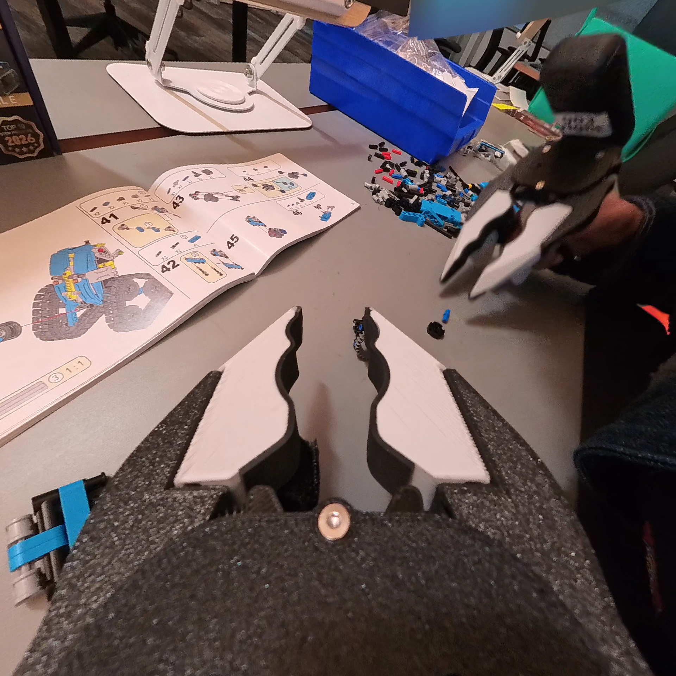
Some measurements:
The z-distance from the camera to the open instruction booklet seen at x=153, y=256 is 0.202 meters.
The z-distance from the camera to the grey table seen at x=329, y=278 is 0.261 meters.
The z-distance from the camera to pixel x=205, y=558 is 0.047 meters.
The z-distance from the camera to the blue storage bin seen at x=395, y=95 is 0.444 meters.
